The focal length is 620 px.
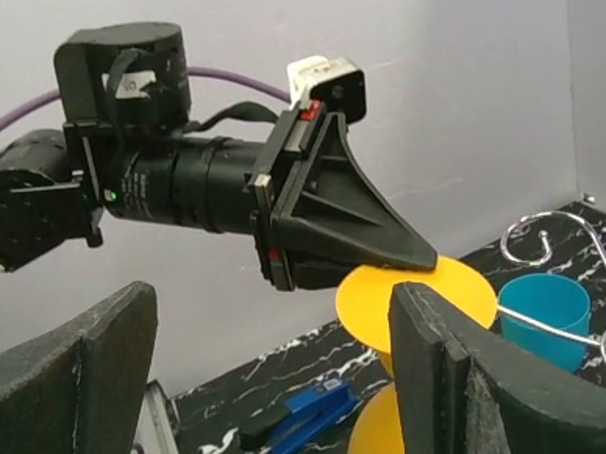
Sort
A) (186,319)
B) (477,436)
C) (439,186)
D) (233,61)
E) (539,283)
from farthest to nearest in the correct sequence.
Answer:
(439,186), (186,319), (233,61), (539,283), (477,436)

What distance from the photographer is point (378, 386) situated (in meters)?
0.76

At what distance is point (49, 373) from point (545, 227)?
958 millimetres

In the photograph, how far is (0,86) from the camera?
65.0cm

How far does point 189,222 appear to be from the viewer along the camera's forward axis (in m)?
0.37

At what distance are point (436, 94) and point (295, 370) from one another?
42.3cm

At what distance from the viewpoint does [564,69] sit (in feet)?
2.99

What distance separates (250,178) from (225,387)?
0.57 m

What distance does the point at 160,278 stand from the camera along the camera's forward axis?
31.56 inches

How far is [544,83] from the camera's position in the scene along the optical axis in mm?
909

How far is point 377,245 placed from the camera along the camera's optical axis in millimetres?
315

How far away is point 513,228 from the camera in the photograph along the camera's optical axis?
0.95 metres

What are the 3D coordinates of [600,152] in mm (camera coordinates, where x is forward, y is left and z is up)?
(937, -457, 115)

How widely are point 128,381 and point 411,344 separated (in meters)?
0.06

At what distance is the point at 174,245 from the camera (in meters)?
0.79

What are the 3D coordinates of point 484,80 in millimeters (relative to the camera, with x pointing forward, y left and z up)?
(868, -258, 208)

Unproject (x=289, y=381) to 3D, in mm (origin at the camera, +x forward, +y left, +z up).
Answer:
(808, 17, -203)

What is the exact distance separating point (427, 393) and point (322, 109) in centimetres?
27.5

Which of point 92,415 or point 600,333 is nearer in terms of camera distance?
point 92,415

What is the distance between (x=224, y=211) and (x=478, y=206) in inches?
26.92

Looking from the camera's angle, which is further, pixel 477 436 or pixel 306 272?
pixel 306 272

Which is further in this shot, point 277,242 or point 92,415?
point 277,242

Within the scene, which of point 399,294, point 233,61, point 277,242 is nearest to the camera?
point 399,294
